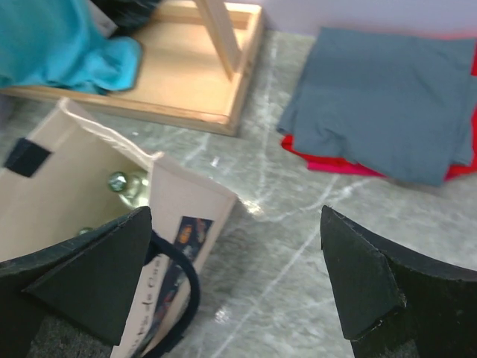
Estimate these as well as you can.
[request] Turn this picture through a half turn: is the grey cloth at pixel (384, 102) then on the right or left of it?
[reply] Left
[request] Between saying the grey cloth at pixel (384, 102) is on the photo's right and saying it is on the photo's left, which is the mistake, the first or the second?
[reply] The second
